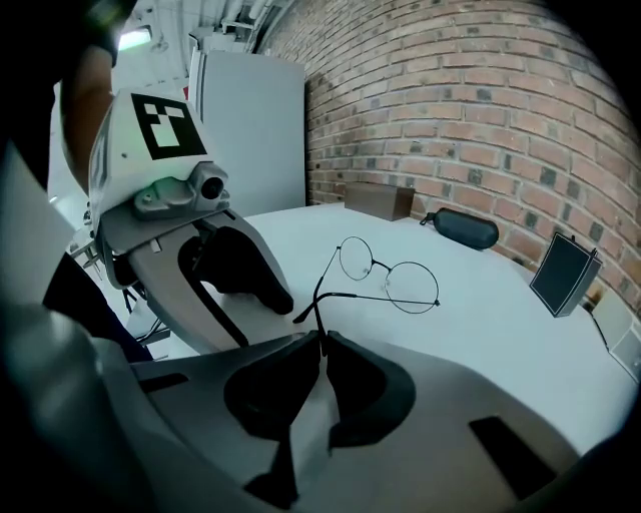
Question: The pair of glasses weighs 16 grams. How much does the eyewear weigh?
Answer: The glasses weigh 16 grams.

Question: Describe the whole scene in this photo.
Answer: A gripper in the foreground is holding one arm of a pair of thin-framed round glasses over a white table. Another gripper with a black and white square marker is on the left, with a person's arm behind it. A few dark items sit toward the back and right of the table, near a brick wall.

Question: Give the depth of the point at (239, 156) relative to the camera. Measure in centimeters. No need to be exact. Spell it out.
Answer: Fifty-four centimetres.

Question: Is the point at (260, 314) more than 7 centimetres from where the picture was taken?
Answer: Yes.

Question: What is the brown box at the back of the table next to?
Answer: It is next to the brick wall, to the left of a dark rounded case.

Question: please estimate depth for the point at (383, 149)
Measure in centimeters. No need to be exact. Spell it out.
Answer: Forty-six centimetres.

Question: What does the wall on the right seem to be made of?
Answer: Reddish bricks with mortar

Question: Between the lenses at (392, 277) and the point at (247, 335), what's closest to the camera?
Answer: The point at (247, 335).

